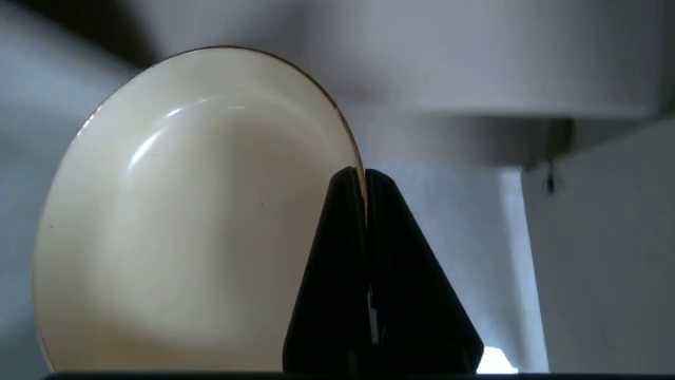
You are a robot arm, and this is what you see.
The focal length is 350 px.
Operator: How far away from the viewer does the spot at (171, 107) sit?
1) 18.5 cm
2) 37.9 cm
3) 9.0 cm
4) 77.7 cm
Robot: 1
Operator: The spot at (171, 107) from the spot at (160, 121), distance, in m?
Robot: 0.010 m
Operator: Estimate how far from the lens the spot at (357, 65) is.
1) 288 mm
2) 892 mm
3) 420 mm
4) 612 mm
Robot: 1
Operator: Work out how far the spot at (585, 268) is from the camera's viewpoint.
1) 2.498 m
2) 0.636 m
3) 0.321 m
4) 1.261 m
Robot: 3
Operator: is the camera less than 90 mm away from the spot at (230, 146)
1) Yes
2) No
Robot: 2
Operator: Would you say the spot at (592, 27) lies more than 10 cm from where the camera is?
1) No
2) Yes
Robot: 2
